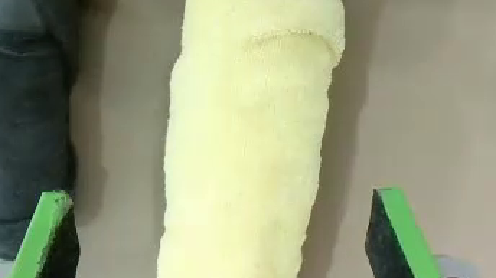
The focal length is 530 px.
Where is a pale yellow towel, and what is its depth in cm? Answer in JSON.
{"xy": [245, 136], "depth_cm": 23.1}
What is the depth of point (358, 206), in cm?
28.6
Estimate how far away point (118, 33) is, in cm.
33.7
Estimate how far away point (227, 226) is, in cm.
24.2
